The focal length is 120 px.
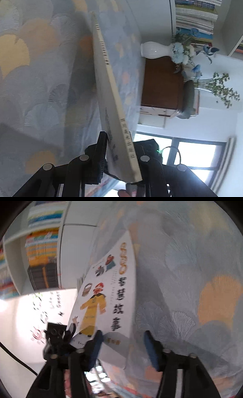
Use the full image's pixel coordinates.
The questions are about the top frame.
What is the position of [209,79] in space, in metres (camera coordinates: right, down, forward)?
(0.684, -0.154, 0.752)

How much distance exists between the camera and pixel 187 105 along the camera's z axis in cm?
61.2

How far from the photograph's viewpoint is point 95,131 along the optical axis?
0.234 meters

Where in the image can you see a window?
(201, 159)

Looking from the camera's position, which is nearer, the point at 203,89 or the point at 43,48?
the point at 43,48

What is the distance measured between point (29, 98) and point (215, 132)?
84.63 inches

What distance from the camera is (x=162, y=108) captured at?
2.115 feet

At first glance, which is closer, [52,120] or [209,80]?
[52,120]

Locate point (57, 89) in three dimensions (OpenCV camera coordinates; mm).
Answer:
(-81, -12, 136)

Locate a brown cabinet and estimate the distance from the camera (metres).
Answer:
[161, 83], 0.657 metres

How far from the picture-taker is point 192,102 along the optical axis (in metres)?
0.606

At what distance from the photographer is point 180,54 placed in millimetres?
494

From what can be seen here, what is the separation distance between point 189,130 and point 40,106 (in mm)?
1954

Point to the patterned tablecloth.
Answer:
(10, 55)

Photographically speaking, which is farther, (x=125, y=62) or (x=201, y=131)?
(x=201, y=131)

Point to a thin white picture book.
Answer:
[110, 98]

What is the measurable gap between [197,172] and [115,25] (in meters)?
2.447

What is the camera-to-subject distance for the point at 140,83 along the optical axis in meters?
0.580

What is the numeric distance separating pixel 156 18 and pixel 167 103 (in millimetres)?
442

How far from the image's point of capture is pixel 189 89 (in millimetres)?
619

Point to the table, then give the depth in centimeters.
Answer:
[41, 87], 11.3 centimeters

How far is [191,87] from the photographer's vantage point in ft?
2.047
